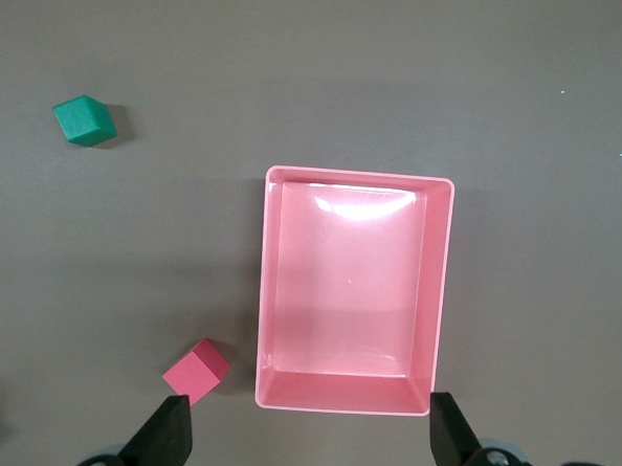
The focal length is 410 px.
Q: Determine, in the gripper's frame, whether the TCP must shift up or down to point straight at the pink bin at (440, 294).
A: Down
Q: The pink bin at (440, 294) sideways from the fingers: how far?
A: Right by 6.0 in
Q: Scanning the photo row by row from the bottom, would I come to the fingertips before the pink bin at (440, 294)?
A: Yes
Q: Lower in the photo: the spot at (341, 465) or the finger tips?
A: The spot at (341, 465)
